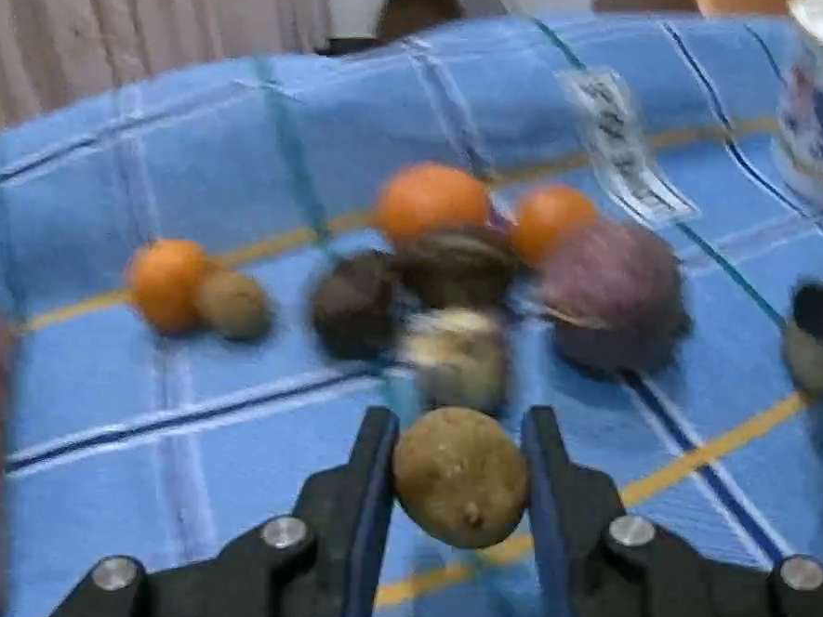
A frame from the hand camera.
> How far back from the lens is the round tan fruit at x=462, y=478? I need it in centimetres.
About 9.9cm
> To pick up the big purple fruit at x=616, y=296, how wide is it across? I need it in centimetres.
About 4.6cm
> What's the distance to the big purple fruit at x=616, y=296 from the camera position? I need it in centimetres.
About 16.5cm
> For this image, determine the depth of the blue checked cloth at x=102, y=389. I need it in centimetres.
About 18.8cm
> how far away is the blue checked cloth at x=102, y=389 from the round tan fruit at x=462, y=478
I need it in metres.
About 0.165m
